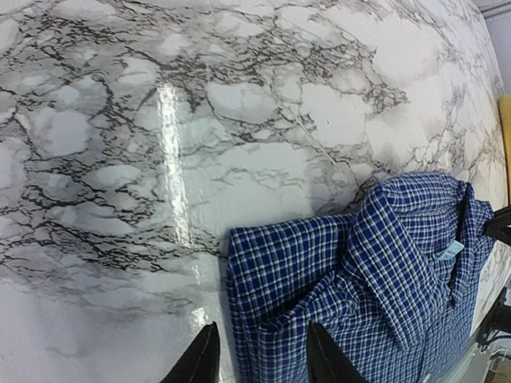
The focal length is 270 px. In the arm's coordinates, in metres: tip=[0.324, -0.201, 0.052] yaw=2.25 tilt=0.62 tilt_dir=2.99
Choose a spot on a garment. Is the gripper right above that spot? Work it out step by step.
Garment: pixel (362, 274)
Going straight down, the gripper lands at: (229, 304)
Gap right in the picture ~ 0.065 m
Gap up in the picture ~ 0.010 m
Picture right, in the arm's axes = (cos(yaw), sin(yaw)) = (cos(2.25), sin(2.25)) = (-0.628, 0.778)
Picture up, in the arm's axes = (-sin(yaw), cos(yaw)) = (-0.778, -0.628)
Move = gap right * picture right + gap up * picture up = 0.065 * (-0.628, 0.778) + 0.010 * (-0.778, -0.628) = (-0.049, 0.044) m
New position = tip + move = (0.324, -0.201) + (-0.049, 0.044) = (0.275, -0.157) m
Distance to move = sqrt((-0.049)**2 + 0.044**2) = 0.066 m
Lined up (within 0.02 m)? 0.066 >= 0.02, so no
